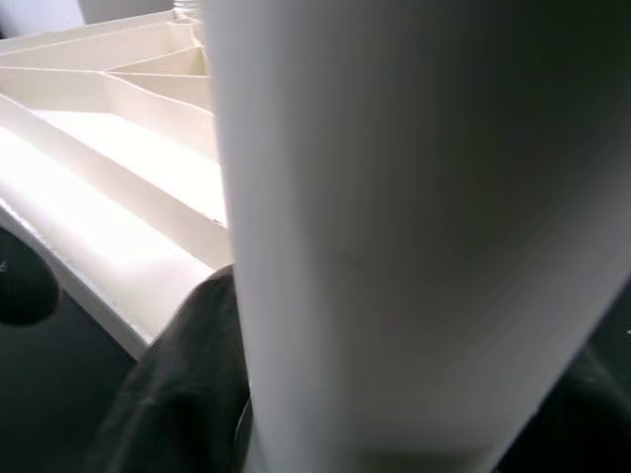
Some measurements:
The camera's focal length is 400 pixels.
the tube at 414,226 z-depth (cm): 4.6
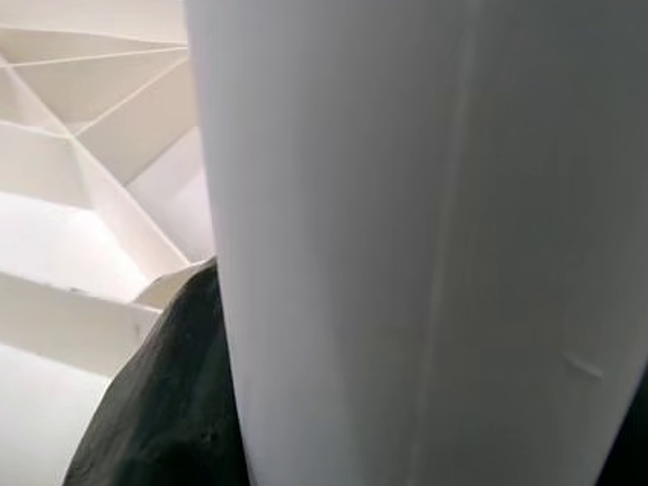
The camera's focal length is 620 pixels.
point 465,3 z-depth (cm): 4.0
